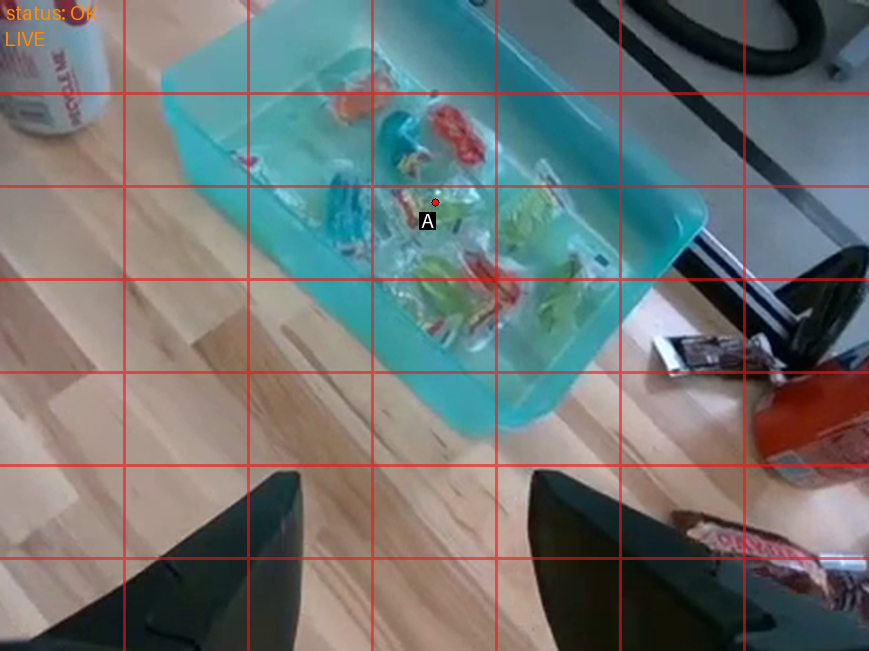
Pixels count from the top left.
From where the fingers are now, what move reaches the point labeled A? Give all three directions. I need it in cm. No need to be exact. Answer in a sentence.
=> To touch the point labeled A, the robot must shift its gripper 3 centimeters to the right, 1 centimeter up and 33 centimeters forward.
